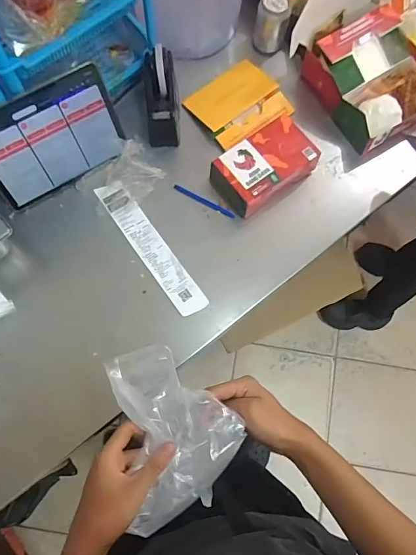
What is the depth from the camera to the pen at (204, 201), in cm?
77.4
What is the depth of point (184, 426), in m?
0.432
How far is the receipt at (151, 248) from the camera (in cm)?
74.3
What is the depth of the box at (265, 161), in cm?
75.5
